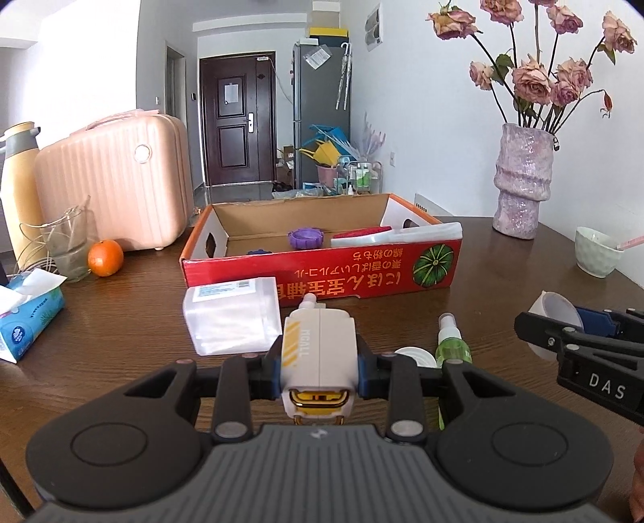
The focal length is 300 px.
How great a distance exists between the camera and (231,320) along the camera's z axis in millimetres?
246

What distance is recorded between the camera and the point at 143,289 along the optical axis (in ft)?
1.20

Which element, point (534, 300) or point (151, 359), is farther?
point (534, 300)

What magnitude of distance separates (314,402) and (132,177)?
45.8 cm

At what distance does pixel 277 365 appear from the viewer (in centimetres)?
10.6

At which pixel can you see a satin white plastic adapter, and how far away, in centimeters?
(319,354), 11.6 centimeters

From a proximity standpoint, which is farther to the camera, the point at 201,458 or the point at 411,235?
the point at 411,235

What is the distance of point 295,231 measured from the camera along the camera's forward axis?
1.597ft

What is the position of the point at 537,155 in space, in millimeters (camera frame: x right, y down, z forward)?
(429, -221, 448)

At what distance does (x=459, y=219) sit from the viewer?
63.7 cm

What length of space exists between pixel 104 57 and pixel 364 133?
2.50 meters

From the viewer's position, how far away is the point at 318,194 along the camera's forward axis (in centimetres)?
265.3

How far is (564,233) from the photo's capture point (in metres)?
0.59

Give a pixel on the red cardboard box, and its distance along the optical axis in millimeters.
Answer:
[322,273], 319 millimeters

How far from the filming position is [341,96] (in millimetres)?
2625

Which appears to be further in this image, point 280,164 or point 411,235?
point 280,164

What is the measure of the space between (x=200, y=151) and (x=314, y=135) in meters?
2.39

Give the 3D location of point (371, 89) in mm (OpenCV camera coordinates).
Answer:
(400, -1398, 2043)

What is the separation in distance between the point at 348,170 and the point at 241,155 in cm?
297.4
